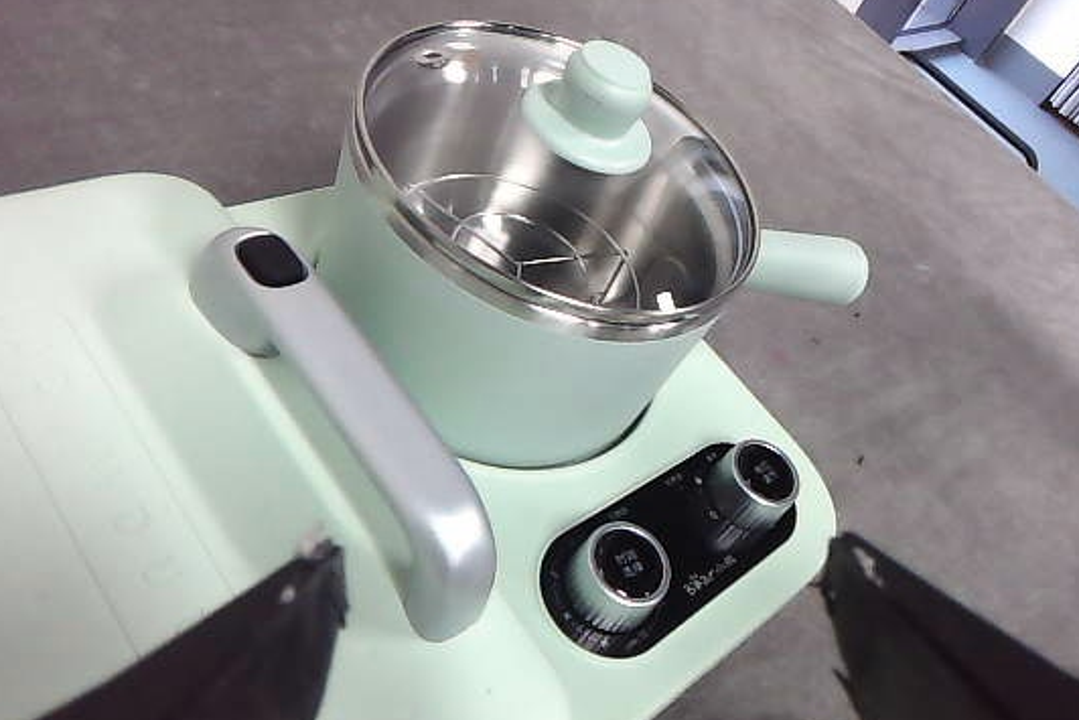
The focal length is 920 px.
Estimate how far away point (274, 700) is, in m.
0.101
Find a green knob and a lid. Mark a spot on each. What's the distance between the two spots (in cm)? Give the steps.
Green knob: pixel (583, 112), depth ≈ 31.0 cm
Lid: pixel (534, 163), depth ≈ 33.3 cm
Difference across the image ≈ 2.2 cm
Depth difference = 33.3 − 31.0 = 2.3 cm
Total distance = √(difference across the image² + depth difference²) = √(2.2² + 2.3²) = 3.2 cm
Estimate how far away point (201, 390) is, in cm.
28.3
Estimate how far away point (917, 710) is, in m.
0.095
